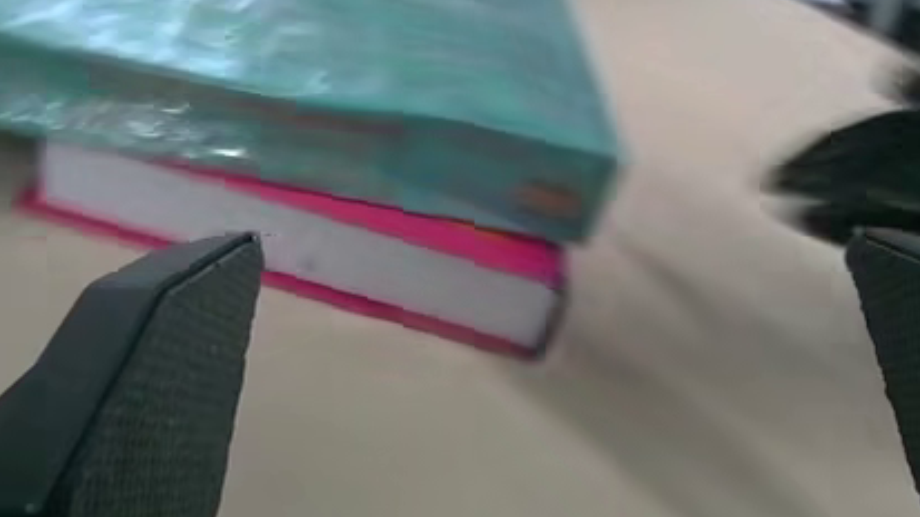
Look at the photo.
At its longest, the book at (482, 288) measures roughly 14.5 centimetres.
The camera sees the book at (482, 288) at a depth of 23.9 centimetres.
